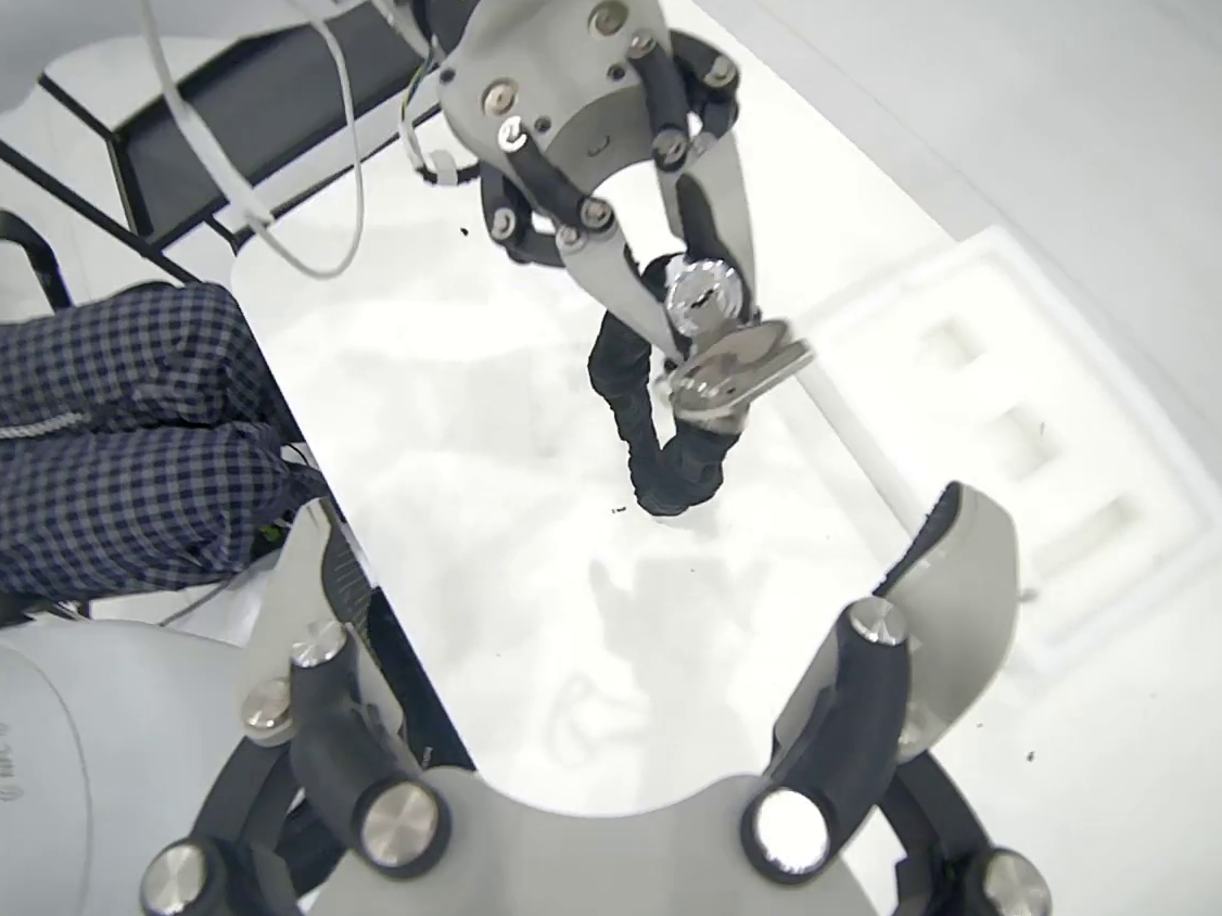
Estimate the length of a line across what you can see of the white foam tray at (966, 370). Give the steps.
Actual size ≈ 31.4 cm
Opposite edges: (884, 283), (1149, 612)
Size in the image = √((1149 − 884)² + (612 − 283)²) = 422 px
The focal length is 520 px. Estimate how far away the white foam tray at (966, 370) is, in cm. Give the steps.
Depth = focal length × actual size ÷ size in the image = 520 × 31.4 ÷ 422 = 38.7 cm
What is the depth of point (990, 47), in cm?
118.5
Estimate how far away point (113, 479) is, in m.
0.57
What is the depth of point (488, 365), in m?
0.48
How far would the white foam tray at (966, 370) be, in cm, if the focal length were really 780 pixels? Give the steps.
Depth = focal length × actual size ÷ size in the image = 780 × 31.4 ÷ 422 = 58.0 cm
